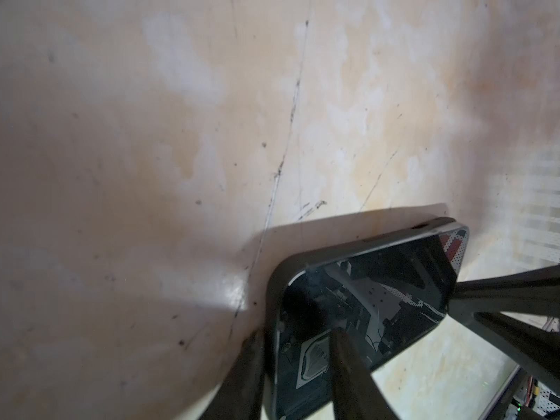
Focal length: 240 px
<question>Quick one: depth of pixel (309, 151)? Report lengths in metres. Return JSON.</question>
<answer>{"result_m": 0.096}</answer>
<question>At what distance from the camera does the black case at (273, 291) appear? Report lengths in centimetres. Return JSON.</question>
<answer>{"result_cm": 9.3}</answer>
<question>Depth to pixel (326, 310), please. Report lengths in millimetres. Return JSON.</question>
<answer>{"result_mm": 100}</answer>
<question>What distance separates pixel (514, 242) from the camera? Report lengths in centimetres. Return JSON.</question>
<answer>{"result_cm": 25.4}</answer>
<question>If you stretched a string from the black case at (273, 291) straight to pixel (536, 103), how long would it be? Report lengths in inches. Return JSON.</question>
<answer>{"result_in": 12.9}</answer>
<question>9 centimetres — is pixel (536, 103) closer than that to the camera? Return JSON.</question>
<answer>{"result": false}</answer>
